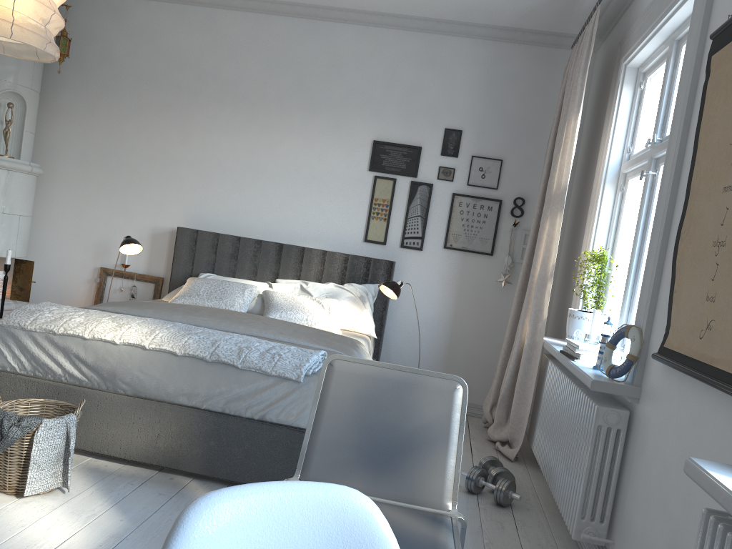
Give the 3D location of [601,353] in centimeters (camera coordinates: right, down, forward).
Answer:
(101, 29, 272)

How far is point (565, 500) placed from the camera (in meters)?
2.70

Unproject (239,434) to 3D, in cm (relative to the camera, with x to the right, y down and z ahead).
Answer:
(-54, 63, 269)

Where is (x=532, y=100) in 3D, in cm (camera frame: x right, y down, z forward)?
(121, -135, 460)

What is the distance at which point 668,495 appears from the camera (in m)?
2.01

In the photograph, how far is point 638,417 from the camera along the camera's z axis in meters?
2.39

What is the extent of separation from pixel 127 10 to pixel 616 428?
4659 millimetres

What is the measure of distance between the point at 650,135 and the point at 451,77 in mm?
1784

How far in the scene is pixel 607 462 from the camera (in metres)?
2.46

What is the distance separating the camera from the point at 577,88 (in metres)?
3.56

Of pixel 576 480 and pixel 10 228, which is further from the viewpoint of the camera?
pixel 10 228

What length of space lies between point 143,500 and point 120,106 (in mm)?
3552

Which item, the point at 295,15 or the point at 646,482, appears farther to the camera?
the point at 295,15

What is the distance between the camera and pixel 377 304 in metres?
4.64

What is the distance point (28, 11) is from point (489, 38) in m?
3.38

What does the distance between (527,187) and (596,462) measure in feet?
8.52

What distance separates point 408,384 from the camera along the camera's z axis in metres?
1.79

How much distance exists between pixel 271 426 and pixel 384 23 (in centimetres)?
327

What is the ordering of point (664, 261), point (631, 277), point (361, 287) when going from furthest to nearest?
point (361, 287) > point (631, 277) > point (664, 261)

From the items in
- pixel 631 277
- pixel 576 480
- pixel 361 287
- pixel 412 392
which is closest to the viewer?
pixel 412 392

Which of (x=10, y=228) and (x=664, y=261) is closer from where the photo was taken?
(x=664, y=261)

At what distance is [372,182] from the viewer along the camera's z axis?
4.78 meters

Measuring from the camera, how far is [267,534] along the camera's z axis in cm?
71
